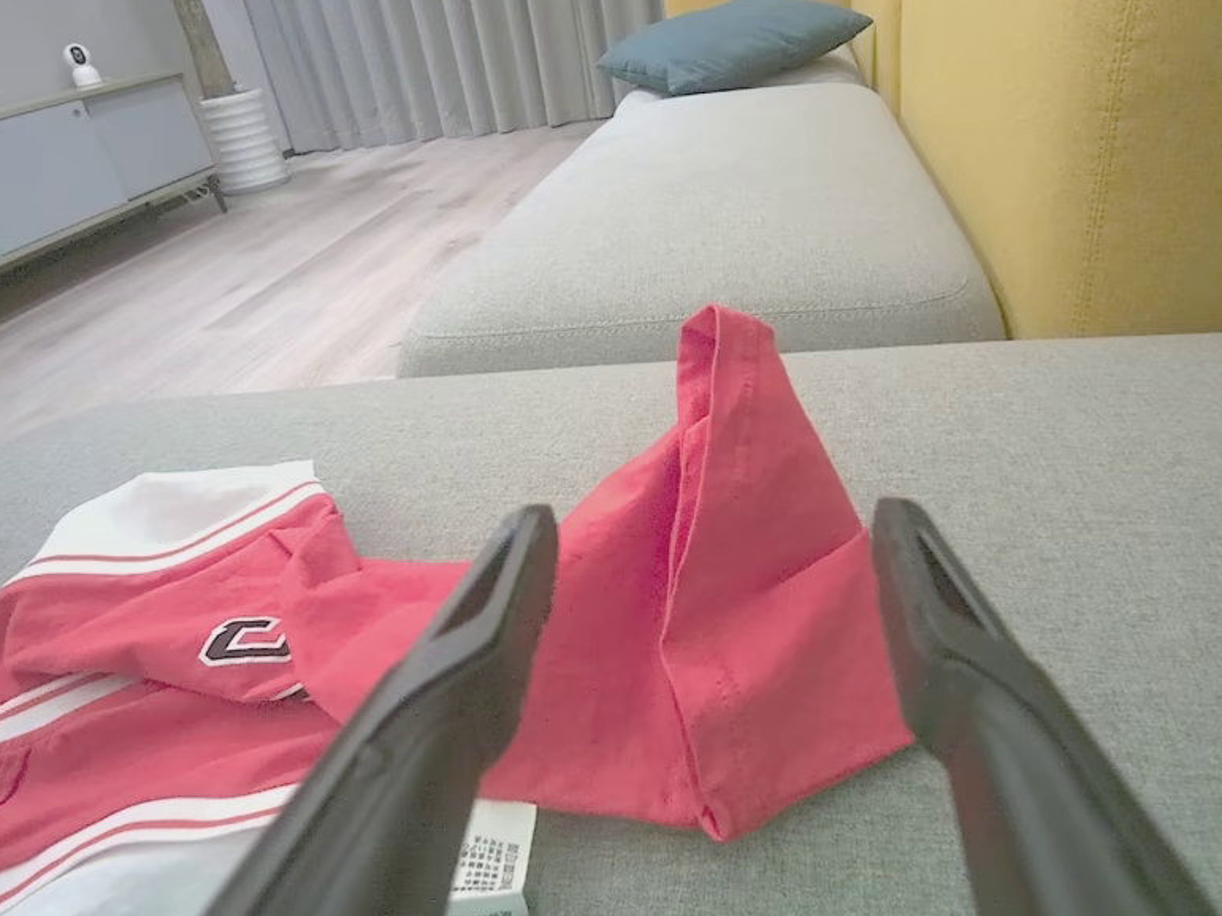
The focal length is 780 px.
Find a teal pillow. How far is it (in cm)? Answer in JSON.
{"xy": [712, 49], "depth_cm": 159.2}
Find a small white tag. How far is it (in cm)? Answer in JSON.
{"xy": [487, 894], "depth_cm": 20.8}
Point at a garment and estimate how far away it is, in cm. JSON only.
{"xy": [156, 675], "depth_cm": 27.9}
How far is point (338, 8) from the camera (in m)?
3.51
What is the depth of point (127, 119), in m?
2.47
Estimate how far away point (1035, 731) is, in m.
0.07
